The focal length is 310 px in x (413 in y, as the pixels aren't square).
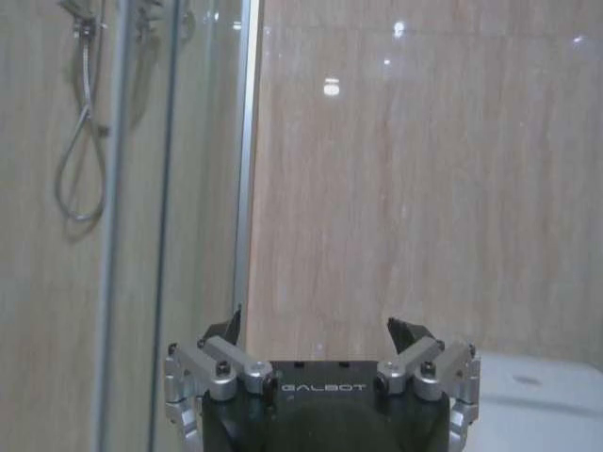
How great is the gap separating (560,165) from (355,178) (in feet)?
1.58

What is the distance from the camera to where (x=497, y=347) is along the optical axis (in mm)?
706

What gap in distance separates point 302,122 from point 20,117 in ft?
2.48

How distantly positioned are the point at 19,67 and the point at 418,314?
115.6 centimetres

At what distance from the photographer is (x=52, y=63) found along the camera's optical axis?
2.658ft

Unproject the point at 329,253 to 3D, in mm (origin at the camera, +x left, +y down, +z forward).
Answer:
(-64, 36, 764)

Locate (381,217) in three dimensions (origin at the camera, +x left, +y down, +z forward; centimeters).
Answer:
(-19.4, -3.3, 76.1)

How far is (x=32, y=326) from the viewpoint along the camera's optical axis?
0.78 meters

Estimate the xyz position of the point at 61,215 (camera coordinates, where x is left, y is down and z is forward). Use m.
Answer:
(0.628, -0.039, 0.786)

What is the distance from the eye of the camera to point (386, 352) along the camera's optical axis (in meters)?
0.73

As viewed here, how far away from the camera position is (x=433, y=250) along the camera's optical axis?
0.74 meters

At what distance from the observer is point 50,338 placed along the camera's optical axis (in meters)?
0.78

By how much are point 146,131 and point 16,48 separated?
0.41 meters

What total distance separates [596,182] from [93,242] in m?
1.23

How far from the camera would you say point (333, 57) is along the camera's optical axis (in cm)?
78.8

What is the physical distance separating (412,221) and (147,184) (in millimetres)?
672

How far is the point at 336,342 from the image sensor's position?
744 millimetres

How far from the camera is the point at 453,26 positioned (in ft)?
2.52
